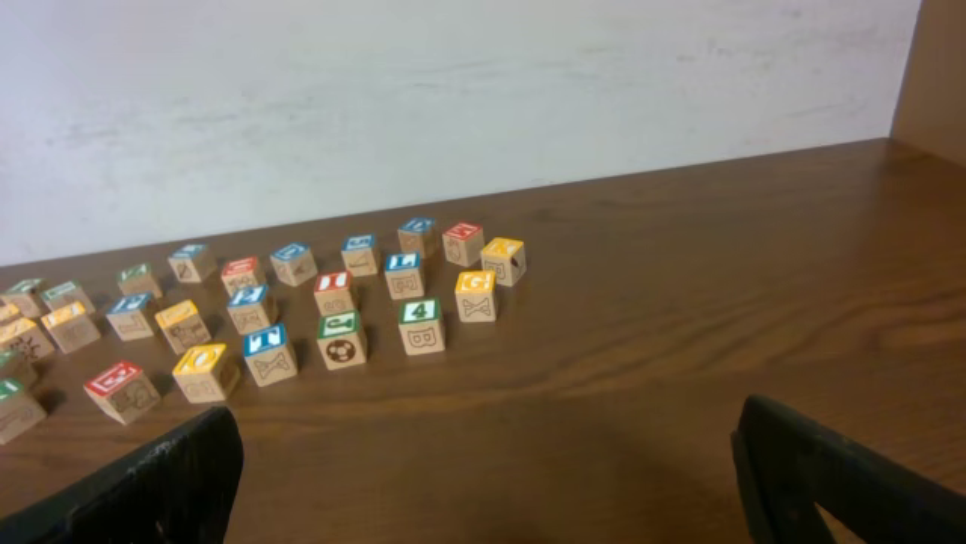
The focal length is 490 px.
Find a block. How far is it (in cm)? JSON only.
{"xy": [123, 392], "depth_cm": 34.0}
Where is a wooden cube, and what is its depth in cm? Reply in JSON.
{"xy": [206, 372], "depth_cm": 34.2}
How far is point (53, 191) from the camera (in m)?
0.581
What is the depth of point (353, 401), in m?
0.340
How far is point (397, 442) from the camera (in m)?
0.306
